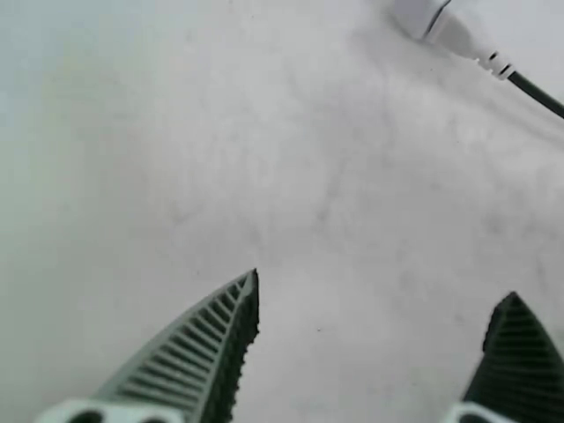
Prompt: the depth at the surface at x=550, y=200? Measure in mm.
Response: 168 millimeters

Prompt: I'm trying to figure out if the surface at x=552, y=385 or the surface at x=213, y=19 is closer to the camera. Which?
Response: The surface at x=552, y=385

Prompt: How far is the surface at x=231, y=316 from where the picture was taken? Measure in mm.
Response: 100 millimeters

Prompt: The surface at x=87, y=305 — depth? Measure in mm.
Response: 186 millimeters

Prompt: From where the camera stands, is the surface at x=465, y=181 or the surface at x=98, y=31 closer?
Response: The surface at x=465, y=181

